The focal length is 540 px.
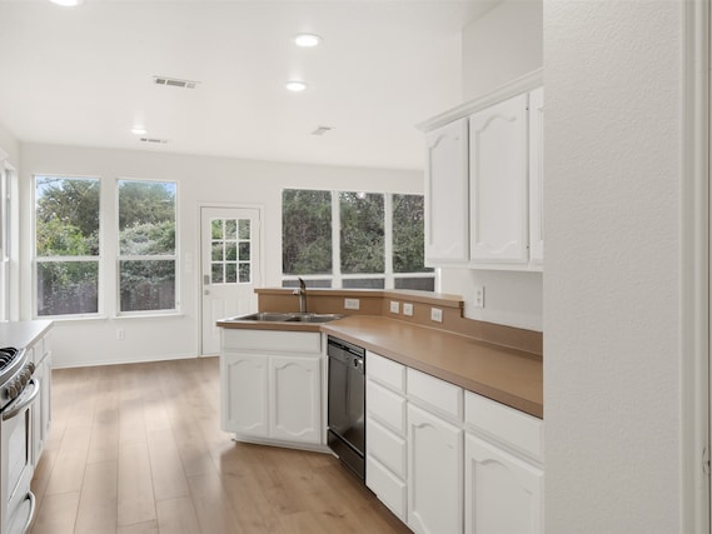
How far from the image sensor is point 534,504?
1.63 m

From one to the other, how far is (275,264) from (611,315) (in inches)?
248

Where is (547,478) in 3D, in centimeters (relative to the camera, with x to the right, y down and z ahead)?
(46, 50, 127)

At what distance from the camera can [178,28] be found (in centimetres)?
300

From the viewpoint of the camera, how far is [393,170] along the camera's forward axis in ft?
26.6

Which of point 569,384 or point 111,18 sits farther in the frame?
point 111,18

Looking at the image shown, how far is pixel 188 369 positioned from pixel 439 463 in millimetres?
4560

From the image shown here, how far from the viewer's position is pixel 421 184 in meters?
8.30

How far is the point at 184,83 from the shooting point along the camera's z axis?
3.94 m

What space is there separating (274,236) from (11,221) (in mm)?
2979

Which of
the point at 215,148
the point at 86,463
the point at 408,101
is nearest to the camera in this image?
the point at 86,463

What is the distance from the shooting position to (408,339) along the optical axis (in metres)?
2.86

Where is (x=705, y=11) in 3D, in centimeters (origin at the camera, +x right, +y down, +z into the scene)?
(59, -43, 90)

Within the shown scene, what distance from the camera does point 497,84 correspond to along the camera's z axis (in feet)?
9.21

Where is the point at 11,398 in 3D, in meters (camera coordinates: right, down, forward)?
(-1.36, 0.52, 2.12)

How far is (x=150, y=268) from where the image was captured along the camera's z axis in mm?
6624

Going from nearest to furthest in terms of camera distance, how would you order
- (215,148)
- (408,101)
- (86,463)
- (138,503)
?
(138,503)
(86,463)
(408,101)
(215,148)

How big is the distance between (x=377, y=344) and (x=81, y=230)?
4965 millimetres

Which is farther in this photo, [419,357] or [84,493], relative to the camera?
[84,493]

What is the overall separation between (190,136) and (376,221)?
322 centimetres

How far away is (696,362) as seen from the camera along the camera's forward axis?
0.91m

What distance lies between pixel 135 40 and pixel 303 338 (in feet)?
6.74

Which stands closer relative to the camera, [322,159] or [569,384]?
[569,384]
